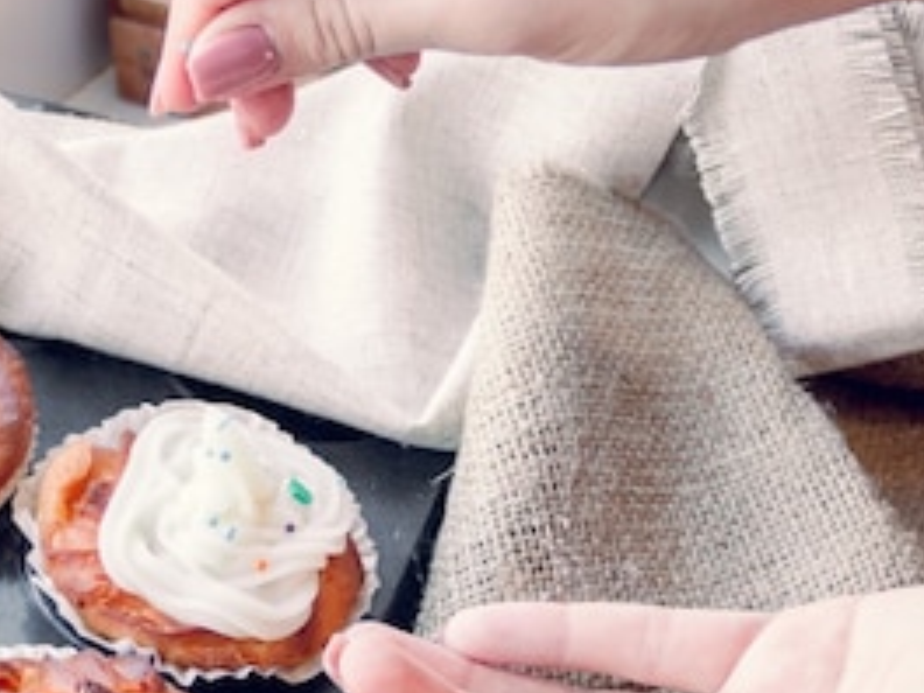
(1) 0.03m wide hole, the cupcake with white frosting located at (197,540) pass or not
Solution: nope
